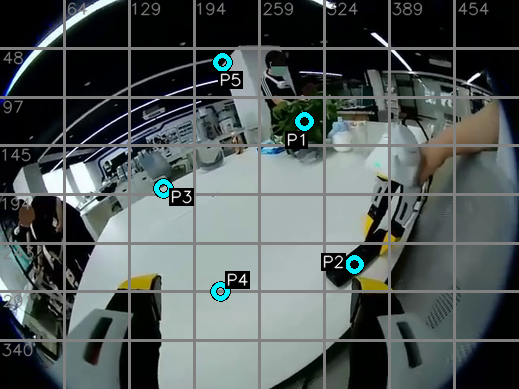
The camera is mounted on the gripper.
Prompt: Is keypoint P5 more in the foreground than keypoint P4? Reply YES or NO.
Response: NO

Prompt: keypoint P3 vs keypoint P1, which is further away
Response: keypoint P3

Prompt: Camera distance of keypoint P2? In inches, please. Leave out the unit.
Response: 8.8

